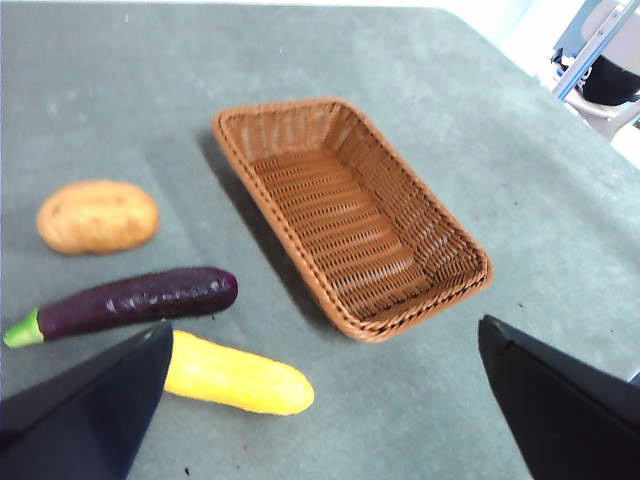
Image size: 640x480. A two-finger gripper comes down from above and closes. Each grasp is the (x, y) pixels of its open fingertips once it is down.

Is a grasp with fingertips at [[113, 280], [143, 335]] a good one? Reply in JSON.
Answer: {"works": true}

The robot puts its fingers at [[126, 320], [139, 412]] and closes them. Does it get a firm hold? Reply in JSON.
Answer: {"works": false, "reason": "finger_hits_object"}

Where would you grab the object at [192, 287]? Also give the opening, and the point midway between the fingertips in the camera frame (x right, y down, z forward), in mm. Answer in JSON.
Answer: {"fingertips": [[127, 268], [137, 347]], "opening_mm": 75, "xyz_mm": [-159, 53, 371]}

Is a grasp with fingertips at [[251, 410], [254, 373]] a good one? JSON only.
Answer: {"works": false, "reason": "too_narrow"}

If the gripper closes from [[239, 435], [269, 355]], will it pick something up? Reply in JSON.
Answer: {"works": true}

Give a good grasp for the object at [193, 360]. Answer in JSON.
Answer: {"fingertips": [[229, 442], [248, 341]]}

